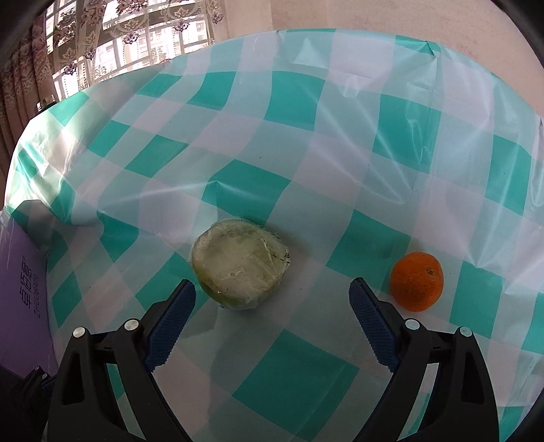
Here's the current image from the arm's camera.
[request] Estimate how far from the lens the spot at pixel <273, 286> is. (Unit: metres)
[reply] Estimated at 0.118m.
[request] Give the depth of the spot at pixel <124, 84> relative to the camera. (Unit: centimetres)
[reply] Roughly 20.5cm.
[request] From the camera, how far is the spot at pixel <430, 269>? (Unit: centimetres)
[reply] It's roughly 10.4cm from the lens.
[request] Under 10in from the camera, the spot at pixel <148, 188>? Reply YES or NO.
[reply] YES.
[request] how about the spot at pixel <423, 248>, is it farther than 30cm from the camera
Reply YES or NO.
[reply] NO.
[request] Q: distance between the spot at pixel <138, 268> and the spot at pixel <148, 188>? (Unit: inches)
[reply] Looks like 2.9in.
